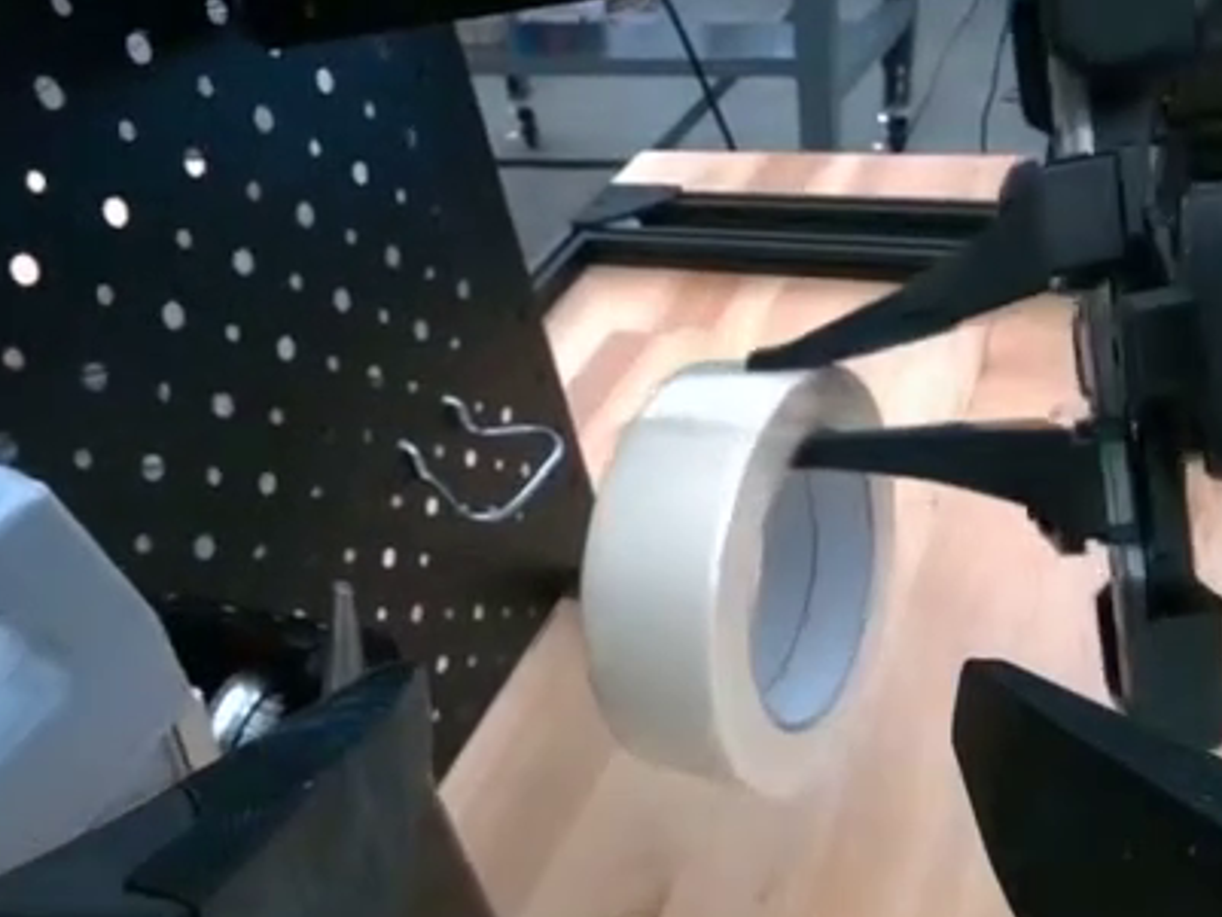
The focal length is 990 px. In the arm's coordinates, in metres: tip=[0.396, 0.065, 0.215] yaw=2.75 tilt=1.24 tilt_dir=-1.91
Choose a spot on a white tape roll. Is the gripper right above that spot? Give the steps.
White tape roll: at (735, 559)
Going straight down, the gripper lands: below the image
Offset right in the image ≈ 0.006 m
Offset up in the image ≈ 0.095 m
Image right, in the arm's axes = (cos(yaw), sin(yaw)) = (cos(2.75), sin(2.75)) = (-0.924, 0.382)
Image up, in the arm's axes = (-sin(yaw), cos(yaw)) = (-0.382, -0.924)
Move = offset right × image right + offset up × image up = 0.006 × (-0.924, 0.382) + 0.095 × (-0.382, -0.924) = (-0.042, -0.085) m
Target = tip + move = (0.396, 0.065) + (-0.042, -0.085) = (0.354, -0.020) m
Distance to move = √((-0.042)² + (-0.085)²) = 0.095 m
Lined up (within 0.02 m)? 0.095 ≥ 0.02, so no
